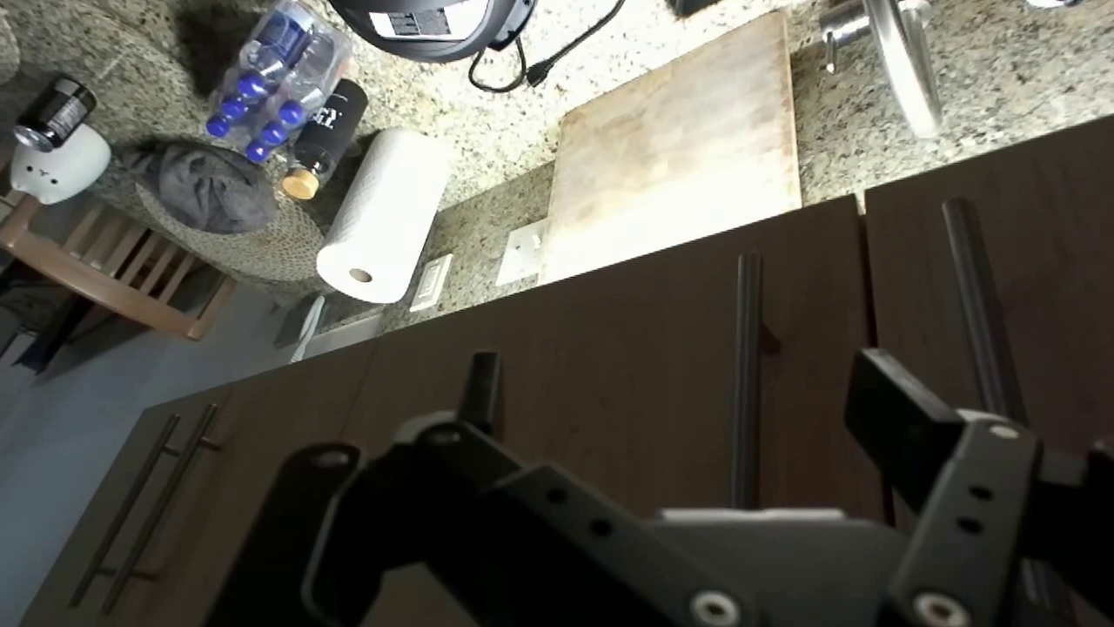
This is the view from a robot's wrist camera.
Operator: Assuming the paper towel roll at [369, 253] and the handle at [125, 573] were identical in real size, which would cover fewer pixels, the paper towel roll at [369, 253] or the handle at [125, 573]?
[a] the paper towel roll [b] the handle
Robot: [a]
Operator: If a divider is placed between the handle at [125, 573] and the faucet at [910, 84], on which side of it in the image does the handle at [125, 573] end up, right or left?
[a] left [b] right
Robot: [a]
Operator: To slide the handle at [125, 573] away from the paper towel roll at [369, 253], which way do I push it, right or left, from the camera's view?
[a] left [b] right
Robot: [a]
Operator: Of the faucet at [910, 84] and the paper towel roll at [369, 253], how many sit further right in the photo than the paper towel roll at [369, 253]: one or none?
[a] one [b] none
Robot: [a]
